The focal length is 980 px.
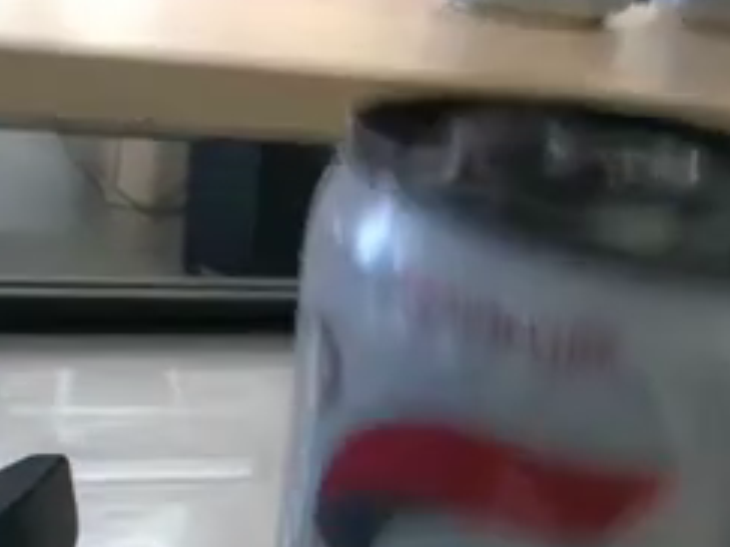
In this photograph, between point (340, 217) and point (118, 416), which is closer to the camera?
point (340, 217)

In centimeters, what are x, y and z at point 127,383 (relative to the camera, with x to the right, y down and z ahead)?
(-8.9, 4.1, 36.1)

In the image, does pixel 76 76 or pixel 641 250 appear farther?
pixel 76 76

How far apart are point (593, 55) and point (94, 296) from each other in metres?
0.23

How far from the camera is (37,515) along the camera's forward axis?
9.3cm

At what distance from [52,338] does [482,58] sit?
0.788 ft

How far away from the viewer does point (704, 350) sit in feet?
0.23

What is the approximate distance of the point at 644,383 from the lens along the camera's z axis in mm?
71

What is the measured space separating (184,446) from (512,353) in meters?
0.28

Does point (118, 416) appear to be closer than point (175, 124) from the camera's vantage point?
No

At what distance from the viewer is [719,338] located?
0.229 feet

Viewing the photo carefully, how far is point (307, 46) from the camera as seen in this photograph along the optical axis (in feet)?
0.61

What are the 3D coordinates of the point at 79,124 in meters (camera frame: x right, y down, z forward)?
(-0.047, -0.024, 0.161)

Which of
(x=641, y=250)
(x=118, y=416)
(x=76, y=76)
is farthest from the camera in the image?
(x=118, y=416)

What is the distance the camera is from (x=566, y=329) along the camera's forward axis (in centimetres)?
7.1

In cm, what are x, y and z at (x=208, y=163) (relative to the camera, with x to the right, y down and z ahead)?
(-36.1, -25.0, 226.5)

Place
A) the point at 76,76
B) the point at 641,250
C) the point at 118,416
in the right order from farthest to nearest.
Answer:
1. the point at 118,416
2. the point at 76,76
3. the point at 641,250

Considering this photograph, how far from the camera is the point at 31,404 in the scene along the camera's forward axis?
34.0cm

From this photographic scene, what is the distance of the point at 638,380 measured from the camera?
7.1cm

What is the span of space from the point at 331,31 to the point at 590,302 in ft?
0.48

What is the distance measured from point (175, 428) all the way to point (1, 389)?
0.215ft

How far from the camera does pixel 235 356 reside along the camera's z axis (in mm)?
390

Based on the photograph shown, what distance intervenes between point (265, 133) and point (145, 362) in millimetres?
225
